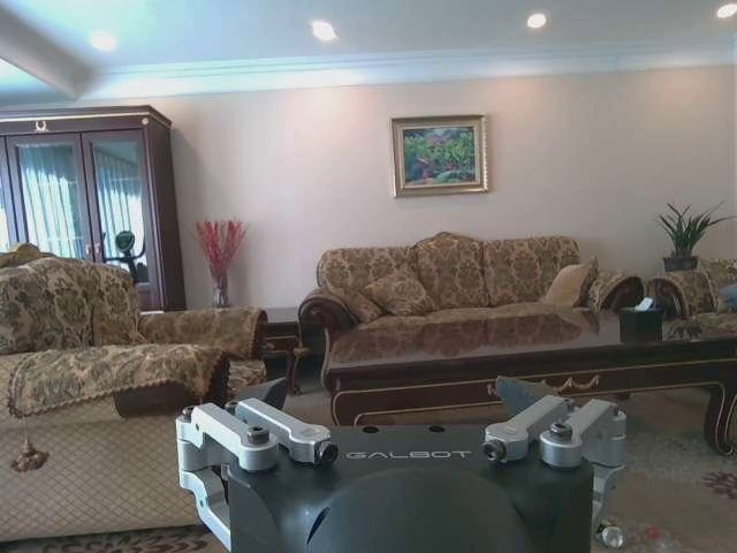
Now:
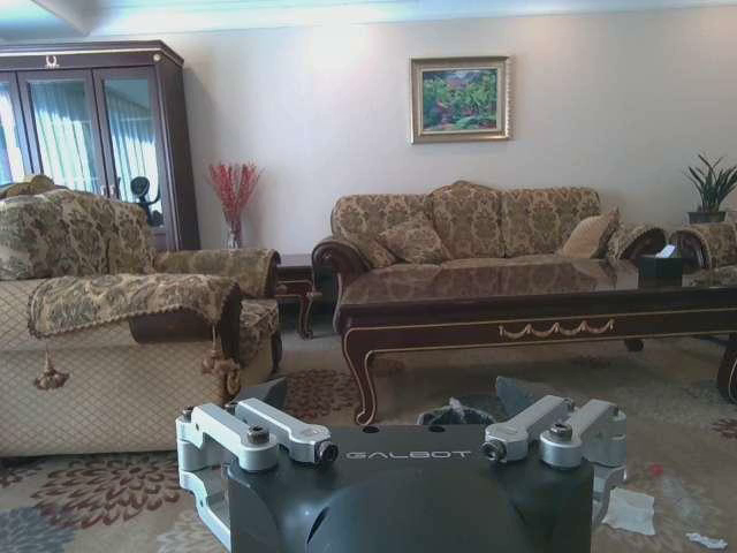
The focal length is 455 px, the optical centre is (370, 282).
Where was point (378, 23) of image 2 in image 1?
[359, 86]
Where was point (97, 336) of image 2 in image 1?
[80, 413]
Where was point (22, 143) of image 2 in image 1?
[7, 205]
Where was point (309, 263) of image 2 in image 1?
[295, 318]
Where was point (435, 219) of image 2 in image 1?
[420, 270]
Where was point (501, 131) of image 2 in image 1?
[480, 184]
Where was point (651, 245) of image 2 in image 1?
[630, 294]
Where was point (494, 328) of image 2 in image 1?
[482, 386]
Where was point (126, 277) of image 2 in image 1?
[111, 349]
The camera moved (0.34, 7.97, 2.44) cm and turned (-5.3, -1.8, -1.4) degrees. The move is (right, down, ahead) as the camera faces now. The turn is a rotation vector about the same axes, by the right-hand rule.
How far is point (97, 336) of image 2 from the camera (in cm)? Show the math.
Match in image 1: (80, 413)
Lens distortion: small
With the camera's turn undone = (80, 413) rotated by (5.3, 1.8, 1.4) degrees = (103, 360)
Parallax in y = 360 − 336 = 24 px
Pixels from centre = 360 − 282 = 78 px
Depth = (focal length × move down − pixels from centre × move ahead) ÷ parallax = (455 × 7.97 − 78 × 2.44) ÷ 24 = (3626.35 − 190.32) ÷ 24 = 3436.03 ÷ 24 = 143.2 cm
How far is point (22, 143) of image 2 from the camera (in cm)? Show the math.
Match in image 1: (7, 205)
Lens distortion: small
With the camera's turn undone = (7, 205) rotated by (5.3, 1.8, 1.4) degrees = (25, 155)
Parallax in y = 155 − 143 = 12 px
Pixels from centre = 155 − 282 = -127 px
Depth = (focal length × move down − pixels from centre × move ahead) ÷ parallax = (455 × 7.97 − (-127) × 2.44) ÷ 12 = (3626.35 − (-309.88)) ÷ 12 = 3936.23 ÷ 12 = 328.0 cm
